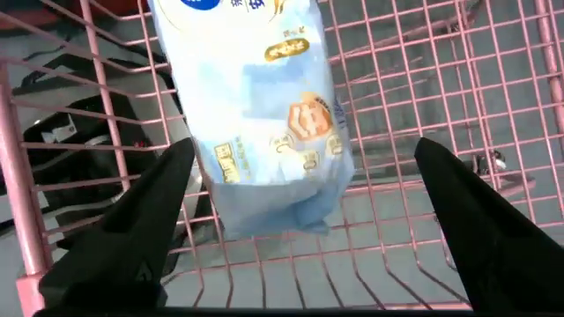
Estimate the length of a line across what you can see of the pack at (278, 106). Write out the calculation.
True size ≈ 7.1 cm
Edges: (189, 127), (334, 93)
Apparent size = √((334 - 189)² + (127 - 93)²) = 149 px
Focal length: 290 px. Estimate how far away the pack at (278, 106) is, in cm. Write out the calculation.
Distance from the camera = focal length · true size / apparent size = 290 · 7.1 / 149 = 13.8 cm
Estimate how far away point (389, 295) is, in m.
0.821
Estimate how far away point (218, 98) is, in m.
0.137
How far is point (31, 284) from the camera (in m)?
0.139
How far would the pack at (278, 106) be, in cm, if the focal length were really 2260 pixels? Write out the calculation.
Distance from the camera = focal length · true size / apparent size = 2260 · 7.1 / 149 = 107.7 cm
